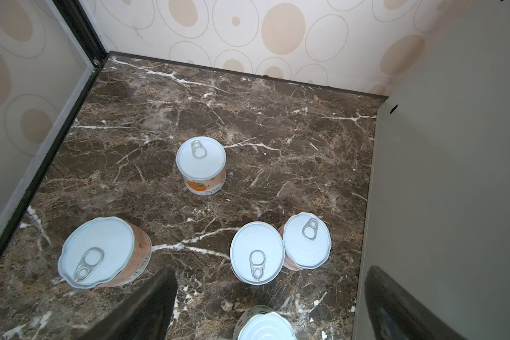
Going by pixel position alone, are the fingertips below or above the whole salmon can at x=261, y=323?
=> above
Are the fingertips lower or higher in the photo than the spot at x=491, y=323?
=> higher
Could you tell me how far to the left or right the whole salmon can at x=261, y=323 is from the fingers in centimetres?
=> left: 0.8
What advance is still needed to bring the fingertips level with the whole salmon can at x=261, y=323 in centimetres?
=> 6.2
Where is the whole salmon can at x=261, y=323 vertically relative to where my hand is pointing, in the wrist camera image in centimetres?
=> down: 16.2
